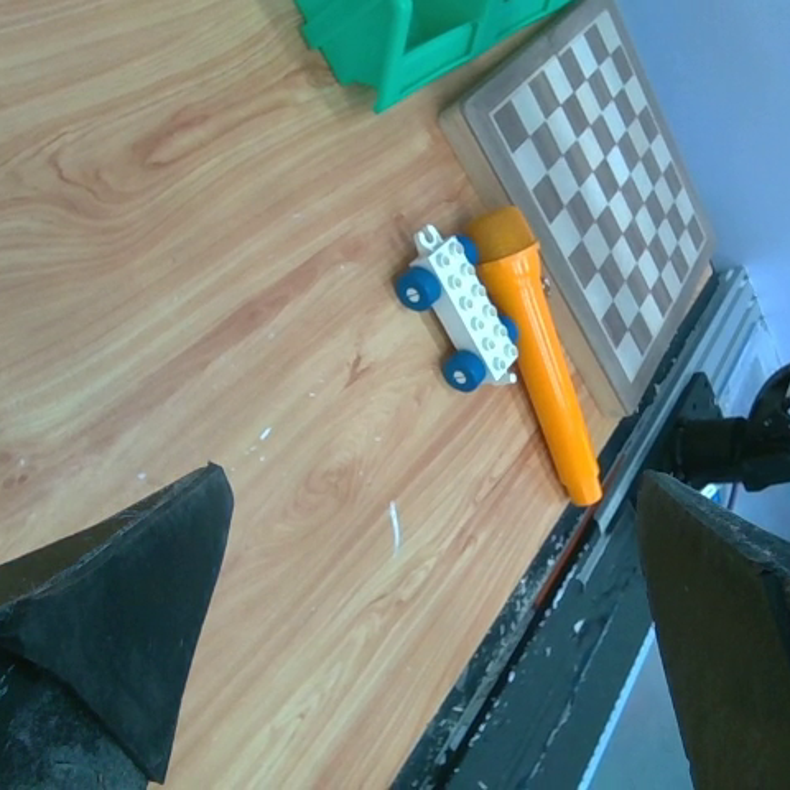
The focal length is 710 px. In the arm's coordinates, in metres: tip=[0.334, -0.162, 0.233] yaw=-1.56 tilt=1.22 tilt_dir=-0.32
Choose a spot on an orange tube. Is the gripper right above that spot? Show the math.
Orange tube: at (502, 237)
Spot straight below the gripper: (86, 513)
Gap right in the image ≈ 0.235 m
Gap up in the image ≈ 0.193 m
Image right, in the arm's axes = (cos(yaw), sin(yaw)) = (cos(-1.56), sin(-1.56)) = (0.011, -1.000)
Image up, in the arm's axes = (-sin(yaw), cos(yaw)) = (1.000, 0.011)
Move = gap right × image right + gap up × image up = 0.235 × (0.011, -1.000) + 0.193 × (1.000, 0.011) = (0.196, -0.233) m
New position = tip + move = (0.334, -0.162) + (0.196, -0.233) = (0.530, -0.395) m
Distance to move = √(0.196² + (-0.233)²) = 0.304 m
Lined up (within 0.02 m)? 0.304 ≥ 0.02, so no
